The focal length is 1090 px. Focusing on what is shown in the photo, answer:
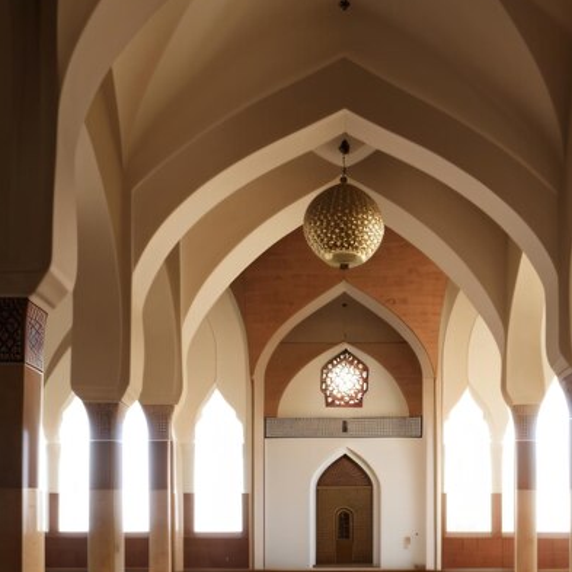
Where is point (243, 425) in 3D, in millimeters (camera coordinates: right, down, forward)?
(-634, 2101, 16311)

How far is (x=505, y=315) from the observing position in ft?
38.5

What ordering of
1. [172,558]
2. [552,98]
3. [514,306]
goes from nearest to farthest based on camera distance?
[552,98] < [514,306] < [172,558]

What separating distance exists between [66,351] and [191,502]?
2954mm

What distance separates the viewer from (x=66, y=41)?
18.8 feet

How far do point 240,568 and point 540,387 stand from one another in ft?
19.8

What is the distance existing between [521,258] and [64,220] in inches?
253

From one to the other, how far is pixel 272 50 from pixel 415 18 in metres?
1.24

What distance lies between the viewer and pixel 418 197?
11899mm

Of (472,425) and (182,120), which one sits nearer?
(182,120)

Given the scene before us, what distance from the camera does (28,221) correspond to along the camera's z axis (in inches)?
223

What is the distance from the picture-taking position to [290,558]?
16.1 metres

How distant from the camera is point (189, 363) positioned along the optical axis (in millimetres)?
16584

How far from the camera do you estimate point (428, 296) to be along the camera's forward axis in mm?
15899

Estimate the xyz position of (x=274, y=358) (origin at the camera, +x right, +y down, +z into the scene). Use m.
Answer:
(-0.18, 1.12, 16.70)

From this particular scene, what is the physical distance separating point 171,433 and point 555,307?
597 cm

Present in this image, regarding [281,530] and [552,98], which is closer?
[552,98]

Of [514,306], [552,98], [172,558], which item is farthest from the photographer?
[172,558]

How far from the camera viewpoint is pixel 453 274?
1227cm

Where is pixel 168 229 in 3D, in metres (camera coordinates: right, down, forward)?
(-1.01, -0.48, 9.46)

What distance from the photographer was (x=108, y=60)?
639cm

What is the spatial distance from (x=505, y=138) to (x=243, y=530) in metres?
9.04

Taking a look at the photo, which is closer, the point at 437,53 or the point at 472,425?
the point at 437,53
